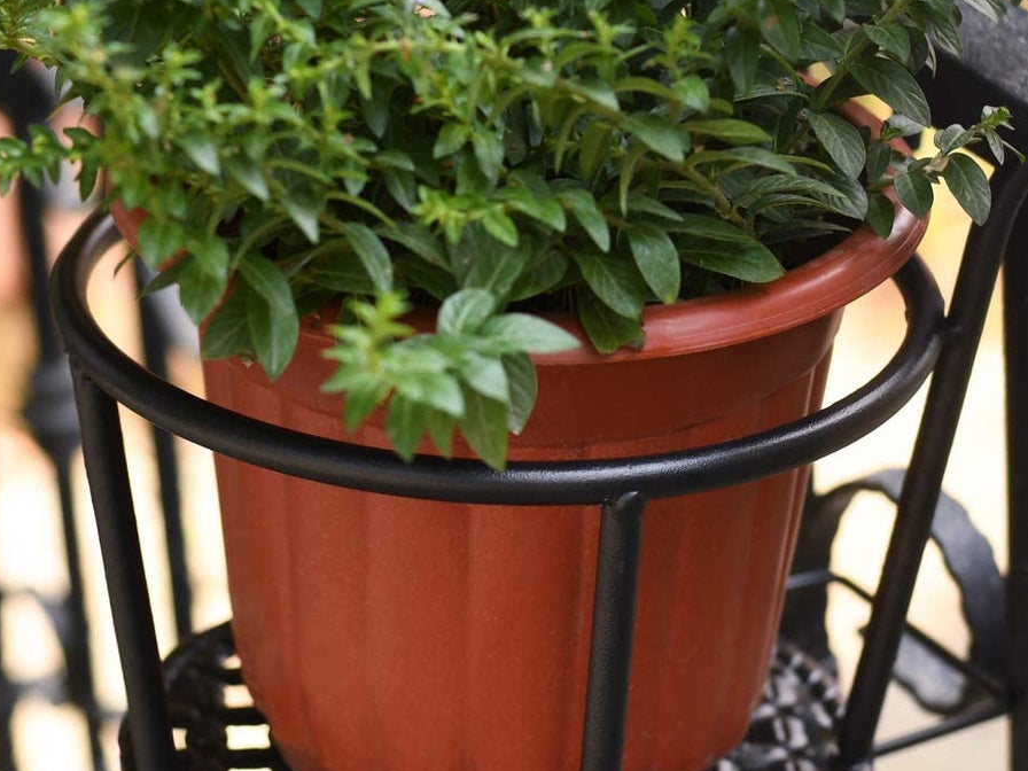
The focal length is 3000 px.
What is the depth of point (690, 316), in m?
0.558
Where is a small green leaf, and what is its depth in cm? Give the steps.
Position in the image: (270, 313)
Edges: (255, 252), (280, 373)
Apparent size = sqrt((280 - 255)^2 + (373 - 252)^2) = 124 px
True size: about 2.2 cm
Distance from the camera = focal length * true size / apparent size = 3000 * 2.2 / 124 = 53.2 cm
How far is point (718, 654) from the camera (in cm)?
61.9
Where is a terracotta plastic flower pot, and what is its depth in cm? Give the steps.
Position in the image: (513, 584)
Edges: (274, 733), (921, 231)
Apparent size = sqrt((921 - 274)^2 + (733 - 231)^2) = 819 px
True size: about 16.5 cm
Distance from the camera = focal length * true size / apparent size = 3000 * 16.5 / 819 = 60.4 cm
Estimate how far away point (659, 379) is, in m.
0.571
